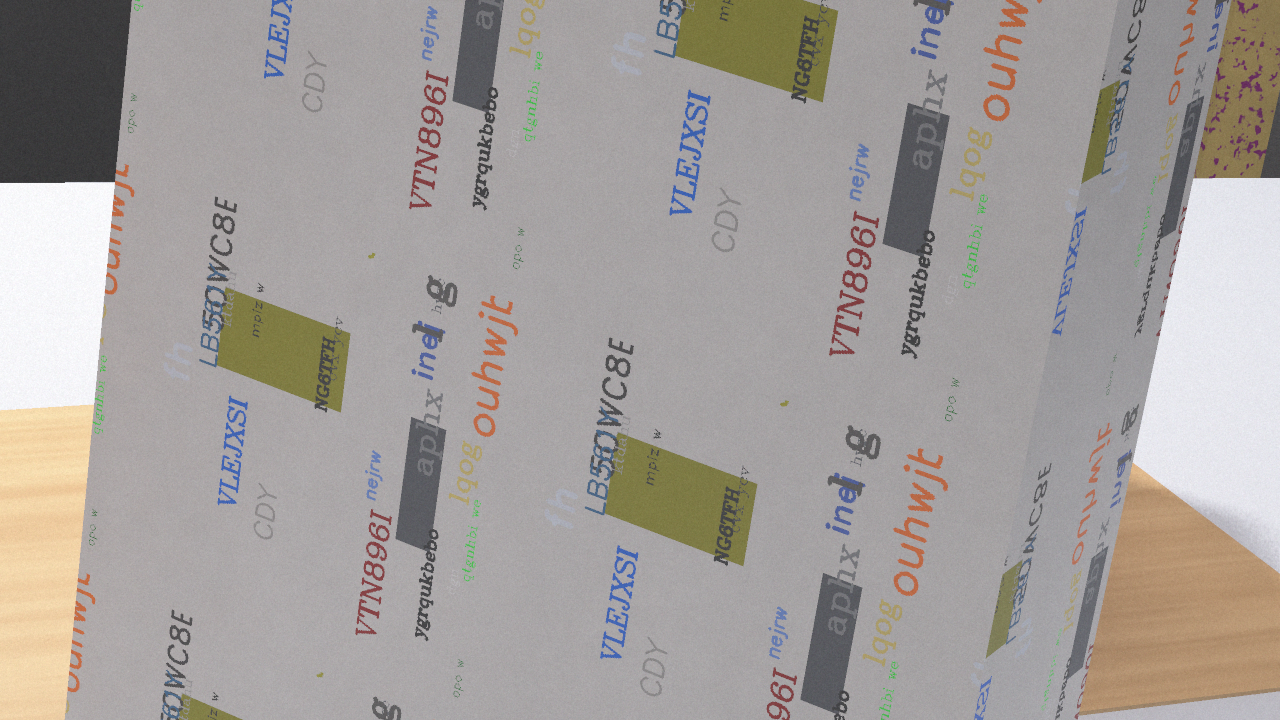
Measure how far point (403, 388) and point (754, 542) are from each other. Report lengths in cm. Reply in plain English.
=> Just about 7.4cm.
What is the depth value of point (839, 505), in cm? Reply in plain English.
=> It's roughly 61.0cm from the lens.
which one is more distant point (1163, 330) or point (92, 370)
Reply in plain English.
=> I think point (1163, 330).
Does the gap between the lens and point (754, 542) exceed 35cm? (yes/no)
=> Yes
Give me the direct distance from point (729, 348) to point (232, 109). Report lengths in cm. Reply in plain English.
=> Best guess: 10.7cm.
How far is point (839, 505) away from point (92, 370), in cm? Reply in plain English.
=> About 40.9cm, straight-line.
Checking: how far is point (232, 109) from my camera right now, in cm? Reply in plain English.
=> It's roughly 65.4cm from the lens.
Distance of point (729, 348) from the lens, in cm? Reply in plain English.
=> It's 61.3cm away.
